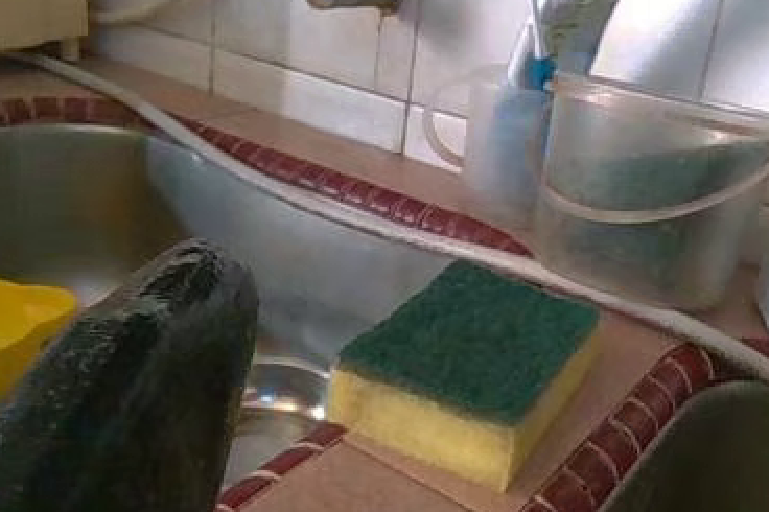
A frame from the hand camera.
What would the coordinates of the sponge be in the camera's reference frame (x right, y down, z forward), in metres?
(0.004, 0.044, 0.271)
